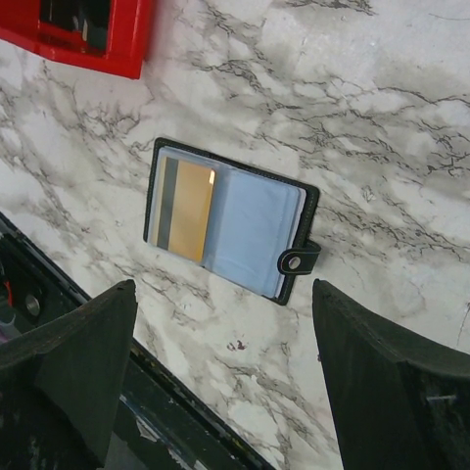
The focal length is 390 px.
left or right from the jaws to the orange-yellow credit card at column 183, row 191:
left
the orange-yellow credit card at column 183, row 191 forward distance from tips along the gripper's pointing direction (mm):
166
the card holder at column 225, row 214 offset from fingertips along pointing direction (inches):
5.6
